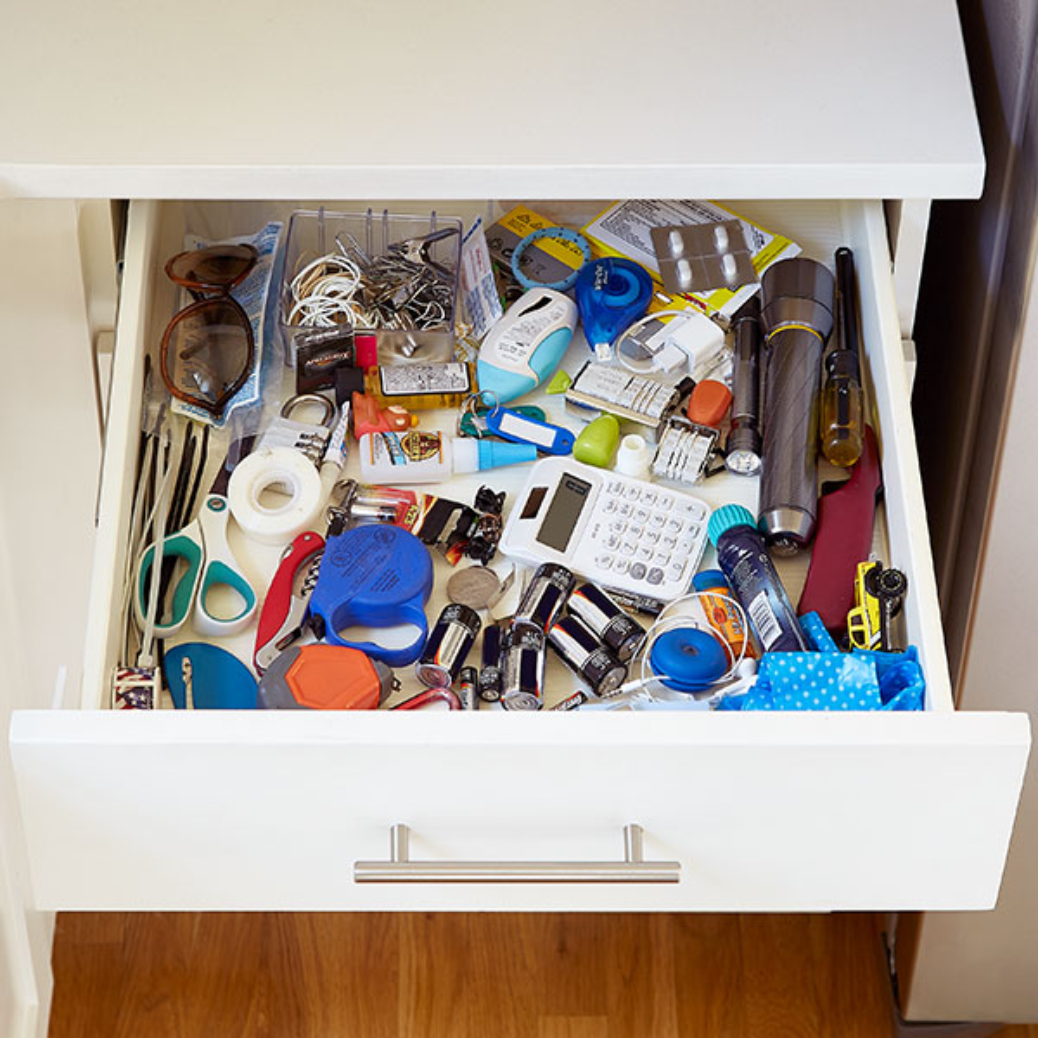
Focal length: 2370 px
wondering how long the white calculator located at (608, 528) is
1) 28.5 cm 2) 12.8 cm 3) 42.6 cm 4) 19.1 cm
2
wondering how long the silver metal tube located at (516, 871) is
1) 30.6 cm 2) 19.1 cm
2
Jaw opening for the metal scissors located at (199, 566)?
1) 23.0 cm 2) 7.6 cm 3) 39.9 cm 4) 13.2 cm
2
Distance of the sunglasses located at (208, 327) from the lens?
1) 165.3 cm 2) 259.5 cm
1
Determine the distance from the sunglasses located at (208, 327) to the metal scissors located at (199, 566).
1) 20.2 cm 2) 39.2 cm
1
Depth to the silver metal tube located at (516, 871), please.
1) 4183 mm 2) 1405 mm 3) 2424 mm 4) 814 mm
2
